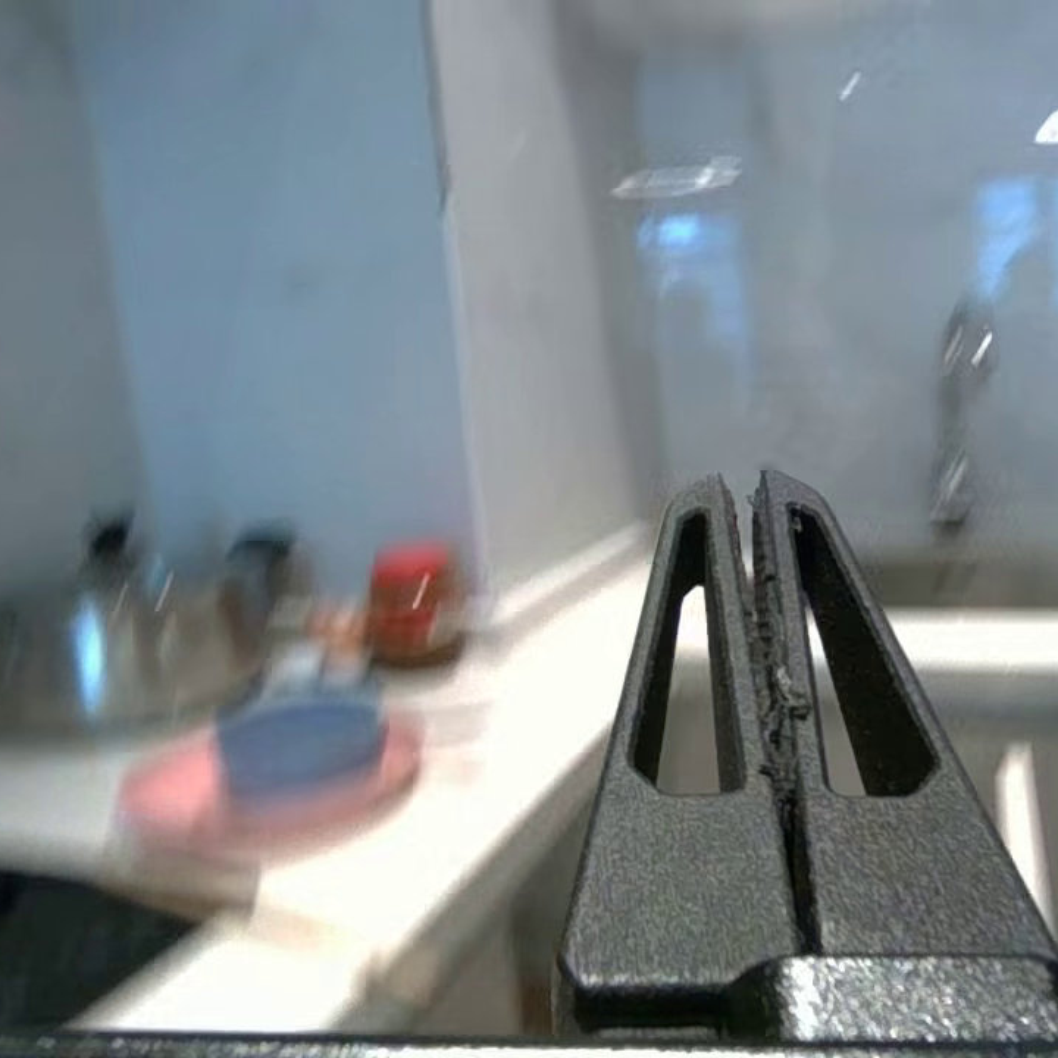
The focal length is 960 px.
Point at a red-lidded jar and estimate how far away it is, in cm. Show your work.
Location: (416, 592)
Edge pixels: (415, 542), (415, 666)
Size in the image = 666 − 542 = 124 px
Actual size ≈ 12.0 cm
Distance from the camera = focal length × actual size / size in the image = 960 × 12.0 / 124 = 92.9 cm
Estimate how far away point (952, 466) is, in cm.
142.9
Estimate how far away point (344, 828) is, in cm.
61.6
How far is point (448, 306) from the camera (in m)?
0.927
